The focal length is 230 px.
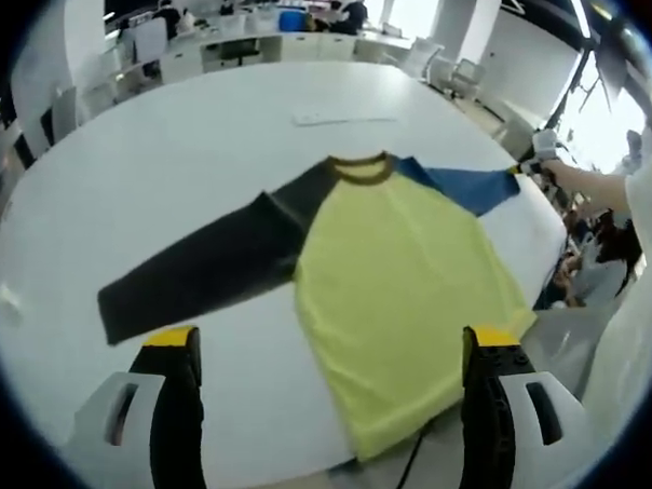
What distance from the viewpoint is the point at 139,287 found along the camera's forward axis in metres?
0.232

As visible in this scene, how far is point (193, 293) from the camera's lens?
246 mm

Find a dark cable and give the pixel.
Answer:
(408, 464)

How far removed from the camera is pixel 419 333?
25.8 centimetres

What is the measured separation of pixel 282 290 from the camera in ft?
0.885

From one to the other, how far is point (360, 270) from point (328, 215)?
3.74 inches

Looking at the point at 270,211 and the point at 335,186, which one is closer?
the point at 270,211

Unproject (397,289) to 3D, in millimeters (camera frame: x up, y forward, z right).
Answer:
(-60, 286, 93)

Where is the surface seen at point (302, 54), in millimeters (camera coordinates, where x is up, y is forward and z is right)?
(1877, 1690, -243)

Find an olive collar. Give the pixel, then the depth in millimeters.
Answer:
(362, 170), 398 millimeters

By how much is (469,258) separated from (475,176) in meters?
0.267

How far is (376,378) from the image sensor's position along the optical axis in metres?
0.224

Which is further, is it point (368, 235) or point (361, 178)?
point (361, 178)

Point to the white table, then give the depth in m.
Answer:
(191, 143), 0.397 m

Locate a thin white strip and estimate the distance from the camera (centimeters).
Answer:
(343, 119), 50.0 centimeters

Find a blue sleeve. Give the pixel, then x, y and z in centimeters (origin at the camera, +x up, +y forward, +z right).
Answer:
(466, 185), at (13.0, 43.2, 31.6)

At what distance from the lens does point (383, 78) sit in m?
0.772

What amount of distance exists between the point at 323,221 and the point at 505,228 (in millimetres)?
399

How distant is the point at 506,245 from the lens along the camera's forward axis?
359 mm

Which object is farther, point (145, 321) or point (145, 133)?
point (145, 133)

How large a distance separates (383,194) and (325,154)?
0.138 m

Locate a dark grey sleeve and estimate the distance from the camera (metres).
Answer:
(202, 271), 0.262 metres

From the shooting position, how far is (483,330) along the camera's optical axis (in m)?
0.091
